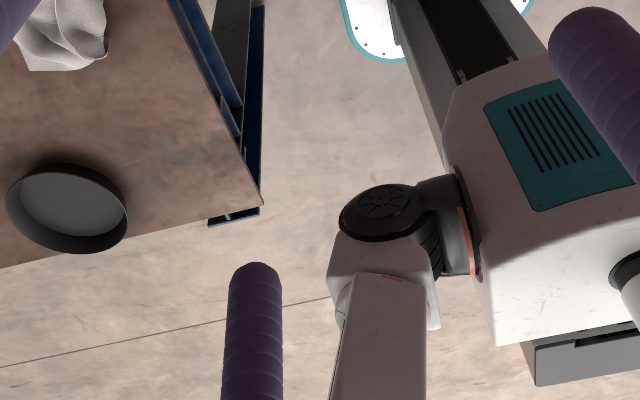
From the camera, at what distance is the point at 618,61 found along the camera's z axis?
0.104 metres

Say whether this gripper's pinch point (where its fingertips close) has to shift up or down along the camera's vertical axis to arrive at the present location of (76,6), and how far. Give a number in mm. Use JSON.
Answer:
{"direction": "up", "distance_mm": 206}

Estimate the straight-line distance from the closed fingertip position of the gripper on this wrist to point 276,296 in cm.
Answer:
6.2

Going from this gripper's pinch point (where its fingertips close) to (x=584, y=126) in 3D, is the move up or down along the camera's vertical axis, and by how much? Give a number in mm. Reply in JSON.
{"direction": "up", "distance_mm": 55}

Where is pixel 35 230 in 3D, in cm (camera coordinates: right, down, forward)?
(-48.7, 5.2, 93.9)

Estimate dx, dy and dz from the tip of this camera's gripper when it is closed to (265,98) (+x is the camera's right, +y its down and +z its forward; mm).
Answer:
(-180, -319, 1717)

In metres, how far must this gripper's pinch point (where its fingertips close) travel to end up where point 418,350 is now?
0.362

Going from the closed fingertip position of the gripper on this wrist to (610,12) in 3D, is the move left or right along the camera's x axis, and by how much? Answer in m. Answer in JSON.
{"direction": "right", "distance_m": 0.066}

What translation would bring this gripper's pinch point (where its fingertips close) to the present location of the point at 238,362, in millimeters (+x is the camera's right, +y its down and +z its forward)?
(-18, 69, 9)

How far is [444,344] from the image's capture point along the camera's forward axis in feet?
9.829

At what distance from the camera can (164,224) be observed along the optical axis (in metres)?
0.974

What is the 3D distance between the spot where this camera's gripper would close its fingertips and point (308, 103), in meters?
1.768

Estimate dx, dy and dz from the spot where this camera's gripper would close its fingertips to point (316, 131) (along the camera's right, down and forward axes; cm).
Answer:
(-0.8, -22.0, 182.4)

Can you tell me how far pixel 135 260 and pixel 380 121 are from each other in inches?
48.24

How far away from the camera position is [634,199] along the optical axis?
1.681ft

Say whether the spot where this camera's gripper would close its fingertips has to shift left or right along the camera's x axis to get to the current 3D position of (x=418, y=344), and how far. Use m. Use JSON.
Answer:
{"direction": "right", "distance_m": 0.087}

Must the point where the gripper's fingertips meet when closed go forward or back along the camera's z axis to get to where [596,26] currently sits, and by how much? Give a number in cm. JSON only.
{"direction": "back", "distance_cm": 2.5}

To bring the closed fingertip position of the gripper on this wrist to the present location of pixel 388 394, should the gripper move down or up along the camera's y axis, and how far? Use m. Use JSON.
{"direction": "down", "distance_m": 0.172}

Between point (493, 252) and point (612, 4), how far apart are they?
4.986 feet

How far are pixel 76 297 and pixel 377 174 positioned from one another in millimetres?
1505
